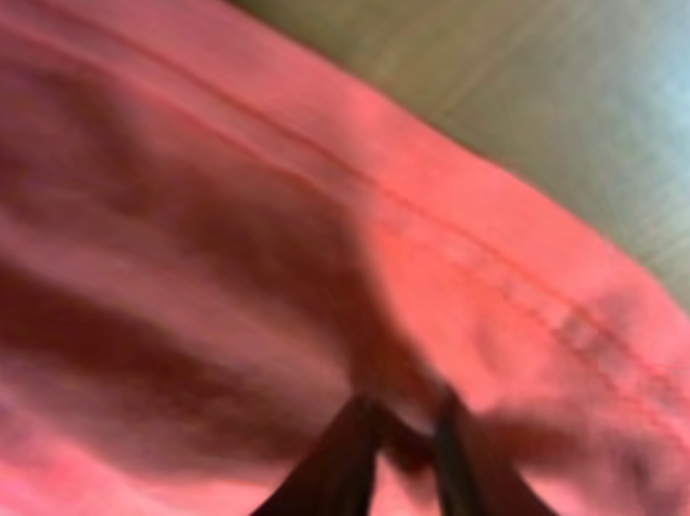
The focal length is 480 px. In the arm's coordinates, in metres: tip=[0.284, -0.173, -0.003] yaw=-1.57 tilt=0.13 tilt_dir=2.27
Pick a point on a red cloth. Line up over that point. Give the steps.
Red cloth: at (232, 251)
Where the gripper would land: (402, 424)
Gap right in the image ≈ -0.031 m
Gap up in the image ≈ 0.035 m
Image right, in the arm's axes = (cos(yaw), sin(yaw)) = (cos(-1.57), sin(-1.57)) = (0.001, -1.000)
Image up, in the arm's axes = (-sin(yaw), cos(yaw)) = (1.000, 0.001)
Move = gap right · image right + gap up · image up = -0.031 · (0.001, -1.000) + 0.035 · (1.000, 0.001) = (0.035, 0.031) m
New position = tip + move = (0.284, -0.173) + (0.035, 0.031) = (0.319, -0.142) m
Length of the move = √(0.035² + 0.031²) = 0.047 m
Lined up already (within 0.02 m)? 0.047 ≥ 0.02, so no
